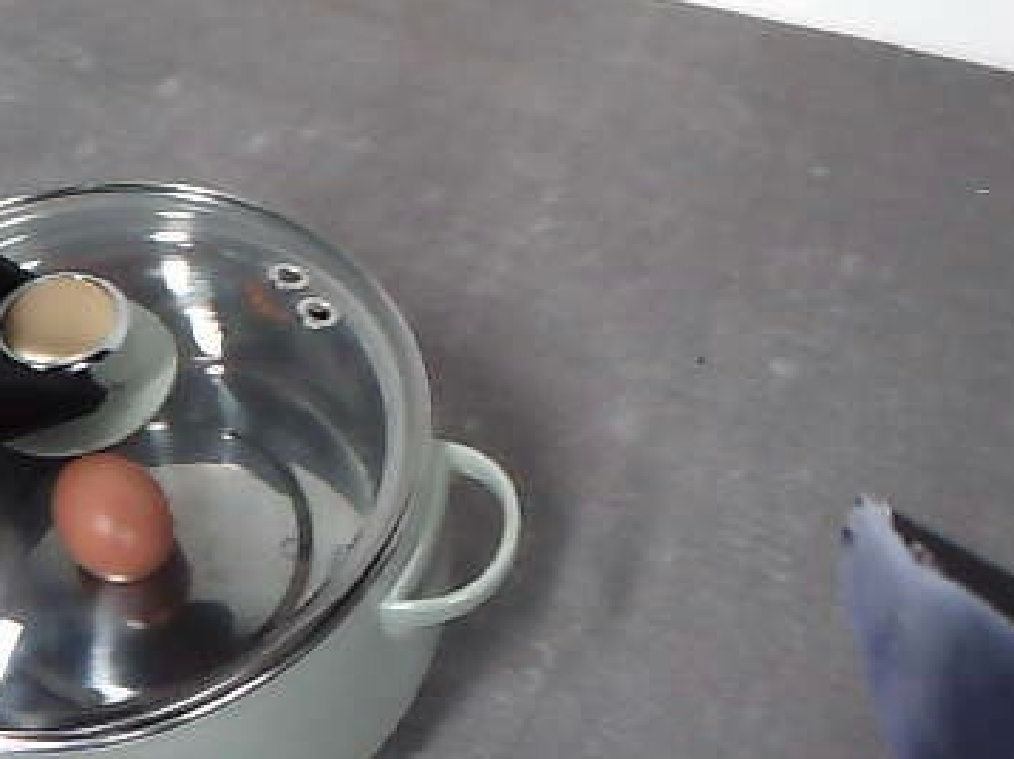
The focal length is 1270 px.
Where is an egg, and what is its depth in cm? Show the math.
Position in the image: (111, 516)
Edges: (62, 542), (161, 492)
Size in pixels = sqrt((161 - 62)^2 + (542 - 492)^2) = 111 px
True size: about 4.0 cm
Distance = focal length * true size / size in pixels = 1270 * 4.0 / 111 = 45.8 cm
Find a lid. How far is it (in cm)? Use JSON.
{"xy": [281, 446], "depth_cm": 55.3}
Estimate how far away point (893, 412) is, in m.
0.62
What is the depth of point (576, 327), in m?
0.67
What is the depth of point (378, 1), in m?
0.85
